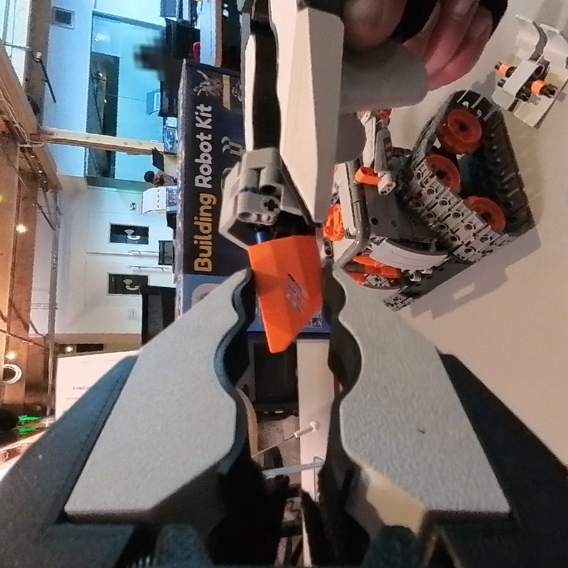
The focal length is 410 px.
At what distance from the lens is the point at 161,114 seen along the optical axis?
3384 millimetres

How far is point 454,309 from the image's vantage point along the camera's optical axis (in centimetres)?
35.9

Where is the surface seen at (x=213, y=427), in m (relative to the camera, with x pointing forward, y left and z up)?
(0.074, 0.013, -0.027)

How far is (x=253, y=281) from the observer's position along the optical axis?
5.20 inches

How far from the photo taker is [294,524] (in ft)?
4.961

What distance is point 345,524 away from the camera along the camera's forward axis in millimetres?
392

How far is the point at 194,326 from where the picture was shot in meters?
0.103

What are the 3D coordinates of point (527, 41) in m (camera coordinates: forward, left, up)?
(0.295, -0.168, 0.164)

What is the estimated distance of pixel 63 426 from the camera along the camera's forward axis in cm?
7.5

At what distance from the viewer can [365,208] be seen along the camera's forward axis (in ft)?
0.974

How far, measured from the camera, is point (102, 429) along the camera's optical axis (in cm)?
7.4

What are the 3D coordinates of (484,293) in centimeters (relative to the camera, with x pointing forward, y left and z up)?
(32.5, -16.0, -1.0)
